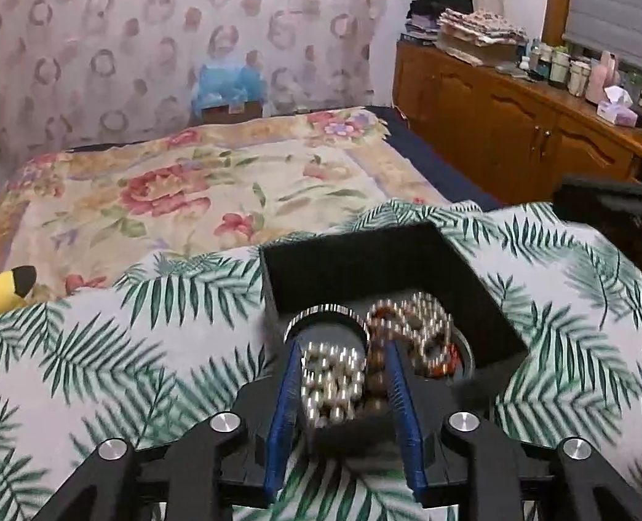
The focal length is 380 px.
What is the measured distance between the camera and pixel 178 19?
1.497 m

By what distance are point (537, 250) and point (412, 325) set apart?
18.9cm

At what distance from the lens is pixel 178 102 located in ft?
5.793

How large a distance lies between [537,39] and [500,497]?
2104 millimetres

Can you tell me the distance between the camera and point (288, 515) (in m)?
0.169

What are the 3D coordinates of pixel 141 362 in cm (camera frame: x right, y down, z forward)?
(-12.7, 7.1, 23.7)

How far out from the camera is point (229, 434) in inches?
2.78

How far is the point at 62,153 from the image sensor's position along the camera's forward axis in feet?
3.585

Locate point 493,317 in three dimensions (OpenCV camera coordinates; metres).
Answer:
(0.105, 0.036, 0.213)

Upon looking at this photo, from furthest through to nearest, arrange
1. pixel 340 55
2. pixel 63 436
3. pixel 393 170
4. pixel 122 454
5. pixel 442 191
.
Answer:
pixel 340 55, pixel 393 170, pixel 442 191, pixel 63 436, pixel 122 454

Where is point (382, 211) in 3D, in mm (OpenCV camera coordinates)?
(114, -91, 689)

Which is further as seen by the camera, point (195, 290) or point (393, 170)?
point (393, 170)

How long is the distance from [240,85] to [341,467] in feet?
6.305

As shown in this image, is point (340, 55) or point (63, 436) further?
point (340, 55)

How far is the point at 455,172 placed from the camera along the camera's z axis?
3.635 feet

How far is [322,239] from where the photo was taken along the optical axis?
0.251 m

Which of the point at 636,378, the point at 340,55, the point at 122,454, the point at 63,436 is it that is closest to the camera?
the point at 122,454

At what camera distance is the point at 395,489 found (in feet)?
0.591

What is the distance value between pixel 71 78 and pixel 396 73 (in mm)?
1833

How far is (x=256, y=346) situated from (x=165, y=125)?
1.908 m

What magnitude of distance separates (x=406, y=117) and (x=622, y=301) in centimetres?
201.1

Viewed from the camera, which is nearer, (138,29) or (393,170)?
(393,170)

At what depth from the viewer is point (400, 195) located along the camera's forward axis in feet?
3.174
